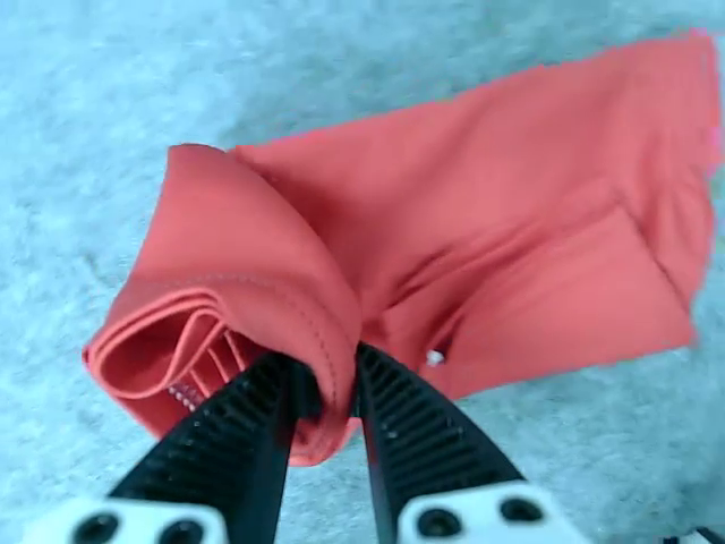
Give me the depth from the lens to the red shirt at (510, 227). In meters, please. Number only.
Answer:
0.216
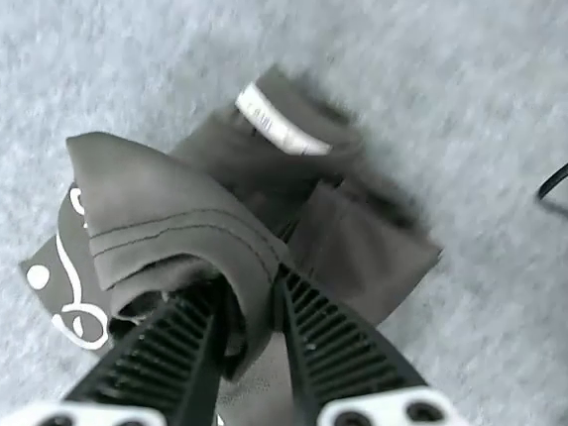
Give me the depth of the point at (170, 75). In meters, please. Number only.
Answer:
0.249
